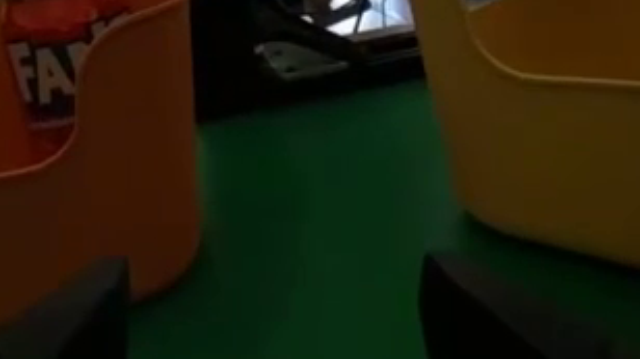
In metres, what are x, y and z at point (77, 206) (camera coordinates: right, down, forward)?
(-0.086, 0.010, 0.231)

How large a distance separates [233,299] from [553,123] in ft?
0.445

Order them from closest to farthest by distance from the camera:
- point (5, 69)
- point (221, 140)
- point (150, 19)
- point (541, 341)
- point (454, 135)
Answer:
point (541, 341) → point (150, 19) → point (454, 135) → point (5, 69) → point (221, 140)

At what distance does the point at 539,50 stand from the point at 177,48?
169 millimetres

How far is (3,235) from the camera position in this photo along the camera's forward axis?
0.225 m

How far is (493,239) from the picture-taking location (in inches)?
11.76

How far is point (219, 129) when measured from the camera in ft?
1.520

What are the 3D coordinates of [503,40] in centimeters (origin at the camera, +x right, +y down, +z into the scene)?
(7.9, -6.1, 31.5)

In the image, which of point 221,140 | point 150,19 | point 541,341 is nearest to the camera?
point 541,341

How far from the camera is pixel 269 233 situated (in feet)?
1.069

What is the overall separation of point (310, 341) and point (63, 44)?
16.5 centimetres

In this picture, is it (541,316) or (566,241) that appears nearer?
(541,316)

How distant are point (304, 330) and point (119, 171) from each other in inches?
3.55

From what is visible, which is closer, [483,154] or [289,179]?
[483,154]

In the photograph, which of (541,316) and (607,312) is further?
(607,312)

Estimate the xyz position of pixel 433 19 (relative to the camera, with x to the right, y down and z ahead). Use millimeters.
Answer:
(38, -56, 247)

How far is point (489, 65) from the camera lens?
23.9 cm

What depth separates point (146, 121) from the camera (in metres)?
0.237

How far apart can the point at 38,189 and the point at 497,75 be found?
0.160 m

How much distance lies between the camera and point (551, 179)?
25.1 centimetres

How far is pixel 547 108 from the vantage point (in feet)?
0.780

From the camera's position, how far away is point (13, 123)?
1.222 ft

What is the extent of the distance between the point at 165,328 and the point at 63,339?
0.199 metres
